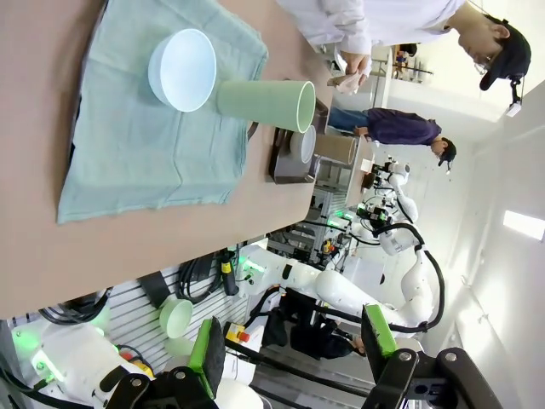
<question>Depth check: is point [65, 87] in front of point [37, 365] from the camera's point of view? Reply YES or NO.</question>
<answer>YES</answer>
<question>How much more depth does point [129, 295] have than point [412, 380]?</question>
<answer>0.621 m</answer>
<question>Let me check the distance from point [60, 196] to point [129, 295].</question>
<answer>0.450 m</answer>
